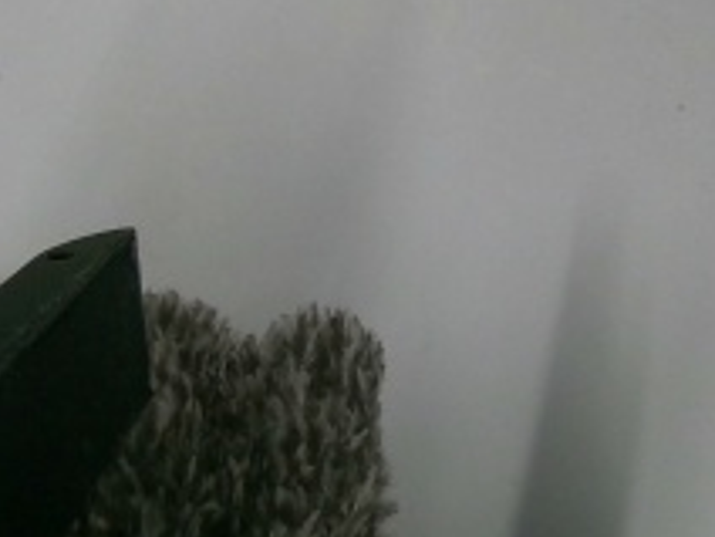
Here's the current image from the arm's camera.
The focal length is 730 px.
distance camera the spot at pixel <231, 336>
Give it in mm. Answer in JSON.
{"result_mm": 137}
Judge whether the spot at pixel <72, 433> lies more than 100 mm away from the camera. Answer in JSON.
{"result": false}
Need the closer of the spot at pixel <89, 393> and the spot at pixel <264, 42> to the camera. Answer in JSON.
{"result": "spot at pixel <89, 393>"}
Between the spot at pixel <682, 471> and the spot at pixel <163, 352>, which is nearer the lens? Answer in JSON.
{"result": "spot at pixel <163, 352>"}
Please report the distance between the lens and the spot at pixel <234, 146>. Give it in mm. Answer in JSON.
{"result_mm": 158}
Any idea how far the spot at pixel <231, 336> is from the spot at pixel <264, 42> in mm? Answer in JSON.
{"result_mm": 71}
